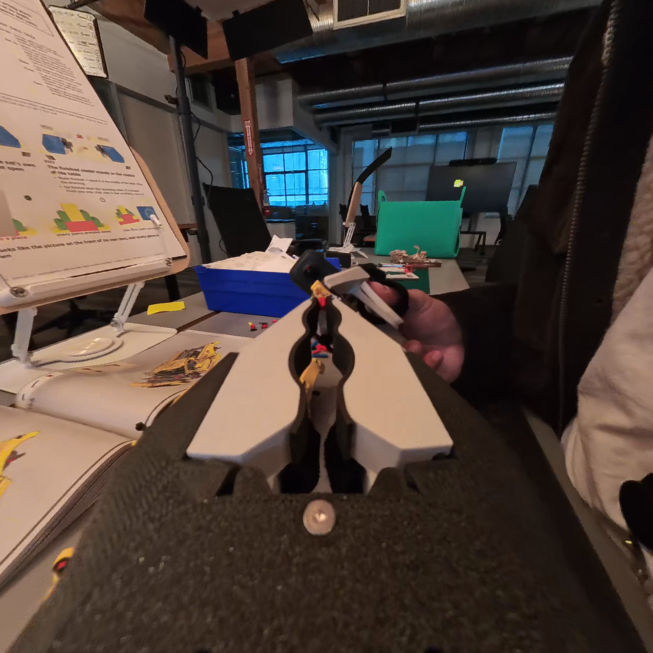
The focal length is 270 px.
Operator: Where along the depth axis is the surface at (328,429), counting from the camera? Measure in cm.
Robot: 28.8 centimeters.
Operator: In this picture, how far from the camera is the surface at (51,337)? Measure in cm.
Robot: 204.8 centimeters.
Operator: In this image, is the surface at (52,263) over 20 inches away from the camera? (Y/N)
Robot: N.
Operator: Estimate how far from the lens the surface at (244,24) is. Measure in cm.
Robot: 65.9 centimeters.
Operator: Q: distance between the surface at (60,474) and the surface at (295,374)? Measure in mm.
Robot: 256 millimeters.
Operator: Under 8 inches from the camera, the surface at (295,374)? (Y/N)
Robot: Y.
